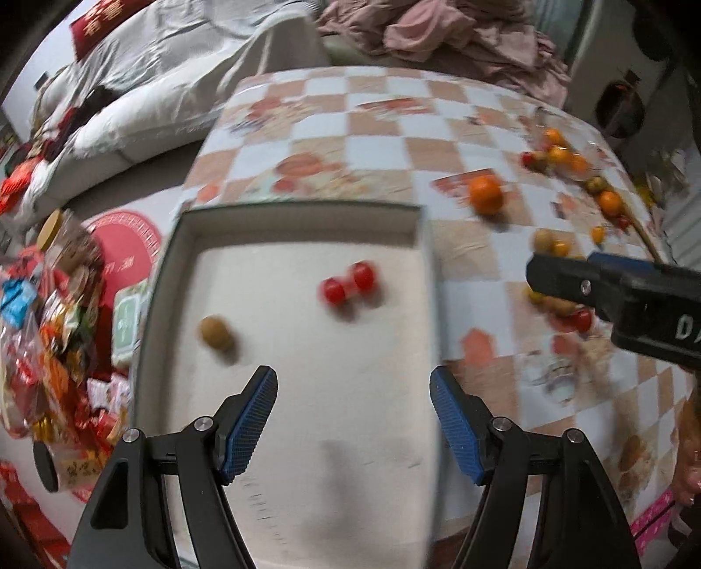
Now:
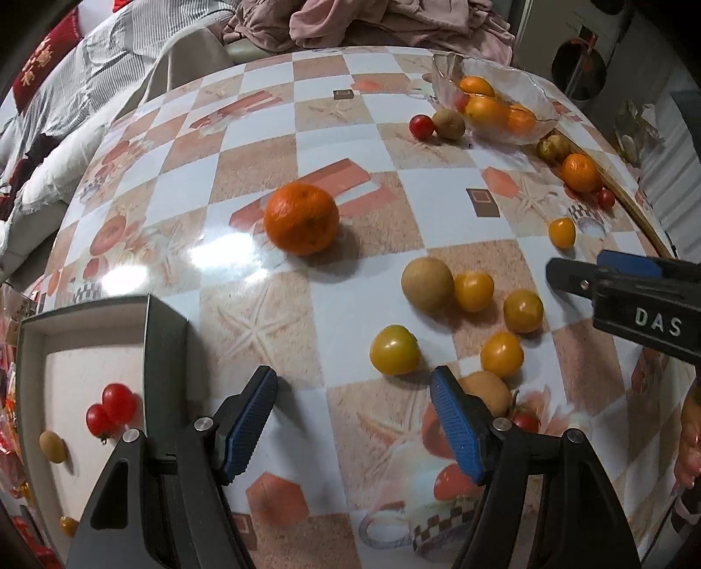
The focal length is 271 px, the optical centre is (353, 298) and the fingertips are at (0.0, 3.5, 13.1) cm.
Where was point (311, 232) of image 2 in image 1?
[496, 203]
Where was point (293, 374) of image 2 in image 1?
[486, 272]
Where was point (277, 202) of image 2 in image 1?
[480, 183]
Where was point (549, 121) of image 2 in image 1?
[595, 170]
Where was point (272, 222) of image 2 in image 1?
[476, 193]
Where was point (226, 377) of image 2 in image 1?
[452, 269]
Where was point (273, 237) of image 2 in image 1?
[474, 201]
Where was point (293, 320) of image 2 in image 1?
[482, 246]
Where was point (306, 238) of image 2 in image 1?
[492, 206]
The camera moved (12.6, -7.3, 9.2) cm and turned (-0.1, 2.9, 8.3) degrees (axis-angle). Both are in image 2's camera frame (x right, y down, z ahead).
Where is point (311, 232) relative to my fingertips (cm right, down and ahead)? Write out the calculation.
In image 1: (496, 203)
Lens distortion: too large to triangulate
Depth ≈ 12.4 cm
Right of the camera = (x - centre x) * depth / focal length = (311 - 353) * 12.4 / 271 = -1.9 cm
Down from the camera = (y - centre y) * depth / focal length = (232 - 298) * 12.4 / 271 = -3.0 cm
Offset = (right, down, depth) - fingertips = (-1.9, -3.0, 12.4) - (0.0, 3.5, 13.1) = (-1.9, -6.5, -0.7) cm
Between the fingers? no
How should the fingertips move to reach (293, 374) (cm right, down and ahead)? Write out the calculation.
In image 1: (486, 272)
Lens distortion: too large to triangulate
Depth ≈ 12.2 cm
Right of the camera ≈ -2.8 cm
Down from the camera ≈ 3.6 cm
Offset = (right, down, depth) - fingertips = (-2.8, 3.6, 12.2) - (0.0, 3.5, 13.1) = (-2.8, 0.1, -0.9) cm
Between the fingers? maybe
